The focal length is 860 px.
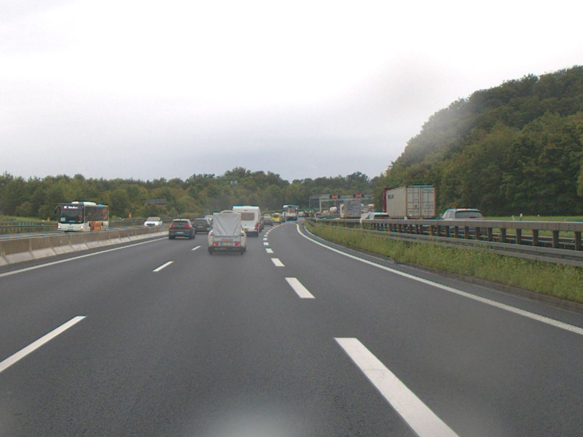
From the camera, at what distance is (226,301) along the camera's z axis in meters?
16.5

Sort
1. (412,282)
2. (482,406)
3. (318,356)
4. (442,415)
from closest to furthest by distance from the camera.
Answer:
(442,415), (482,406), (318,356), (412,282)

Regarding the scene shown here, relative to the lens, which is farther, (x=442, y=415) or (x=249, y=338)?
(x=249, y=338)

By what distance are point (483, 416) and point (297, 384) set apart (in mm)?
1819

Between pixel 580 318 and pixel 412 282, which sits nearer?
pixel 580 318

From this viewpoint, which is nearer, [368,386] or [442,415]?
[442,415]

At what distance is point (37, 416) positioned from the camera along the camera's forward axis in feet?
21.7

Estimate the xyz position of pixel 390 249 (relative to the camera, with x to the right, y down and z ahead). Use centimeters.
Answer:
(431, 129, 3762)

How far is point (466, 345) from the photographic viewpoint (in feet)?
35.5

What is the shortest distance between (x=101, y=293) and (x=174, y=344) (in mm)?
7581

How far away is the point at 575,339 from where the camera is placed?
11.6 meters

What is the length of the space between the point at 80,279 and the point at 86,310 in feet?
25.5

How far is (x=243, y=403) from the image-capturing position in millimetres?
7197

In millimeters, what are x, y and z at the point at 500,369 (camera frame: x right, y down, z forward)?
(2184, 1512, 9133)

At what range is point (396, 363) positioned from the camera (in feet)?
30.7

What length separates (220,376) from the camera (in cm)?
850

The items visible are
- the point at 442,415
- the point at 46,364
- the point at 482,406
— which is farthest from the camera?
the point at 46,364

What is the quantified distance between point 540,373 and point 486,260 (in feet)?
48.6

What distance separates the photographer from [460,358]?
990 cm

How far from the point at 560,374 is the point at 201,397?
3.83 meters

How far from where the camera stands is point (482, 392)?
7821 mm

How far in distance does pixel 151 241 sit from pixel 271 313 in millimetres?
43608

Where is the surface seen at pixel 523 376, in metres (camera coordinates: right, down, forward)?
(2.31, 1.51, 8.68)
